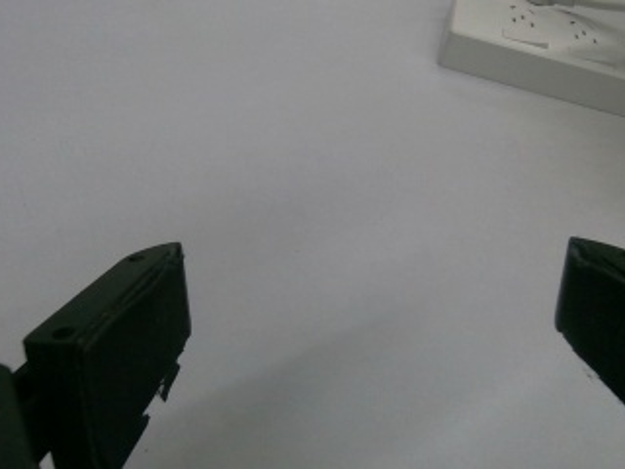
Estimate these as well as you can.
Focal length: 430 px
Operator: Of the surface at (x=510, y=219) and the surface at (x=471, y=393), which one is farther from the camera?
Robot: the surface at (x=510, y=219)
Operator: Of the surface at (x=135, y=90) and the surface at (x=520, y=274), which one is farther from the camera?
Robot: the surface at (x=135, y=90)
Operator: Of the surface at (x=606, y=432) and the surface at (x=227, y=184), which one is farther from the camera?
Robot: the surface at (x=227, y=184)
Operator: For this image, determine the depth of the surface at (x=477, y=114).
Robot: roughly 0.251 m
